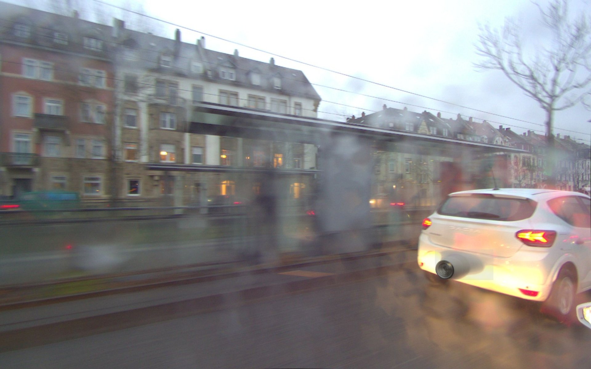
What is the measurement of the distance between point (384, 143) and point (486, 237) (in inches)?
126

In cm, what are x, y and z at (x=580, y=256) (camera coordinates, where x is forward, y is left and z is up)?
(375, -350, -84)

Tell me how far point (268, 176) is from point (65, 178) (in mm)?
32690

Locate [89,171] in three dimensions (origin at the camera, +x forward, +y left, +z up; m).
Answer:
(30.56, 21.04, 1.49)

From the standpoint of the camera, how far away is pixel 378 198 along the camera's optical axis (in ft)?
20.0

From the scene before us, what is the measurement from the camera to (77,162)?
98.7 ft

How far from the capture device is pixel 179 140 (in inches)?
1343

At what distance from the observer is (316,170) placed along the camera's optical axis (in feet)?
18.8

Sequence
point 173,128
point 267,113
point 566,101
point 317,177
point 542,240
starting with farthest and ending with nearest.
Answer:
point 173,128 > point 566,101 > point 317,177 > point 267,113 > point 542,240

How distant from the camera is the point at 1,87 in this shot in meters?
27.4

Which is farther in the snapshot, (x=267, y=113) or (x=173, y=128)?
(x=173, y=128)

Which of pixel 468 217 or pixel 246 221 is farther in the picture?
pixel 246 221

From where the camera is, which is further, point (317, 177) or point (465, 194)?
point (317, 177)

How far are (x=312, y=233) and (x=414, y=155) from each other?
10.2ft

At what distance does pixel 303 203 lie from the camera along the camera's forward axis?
6.40m

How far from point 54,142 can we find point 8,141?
329cm

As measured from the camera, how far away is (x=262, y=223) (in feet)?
18.4

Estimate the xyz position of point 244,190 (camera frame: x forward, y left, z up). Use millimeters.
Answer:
(4925, 867, -56)

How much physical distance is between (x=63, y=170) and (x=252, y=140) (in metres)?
33.0

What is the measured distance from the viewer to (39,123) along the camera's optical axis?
91.6 ft

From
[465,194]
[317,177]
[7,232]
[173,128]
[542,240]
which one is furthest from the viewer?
[173,128]

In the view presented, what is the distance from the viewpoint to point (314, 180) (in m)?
5.85

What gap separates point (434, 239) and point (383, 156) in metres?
2.83
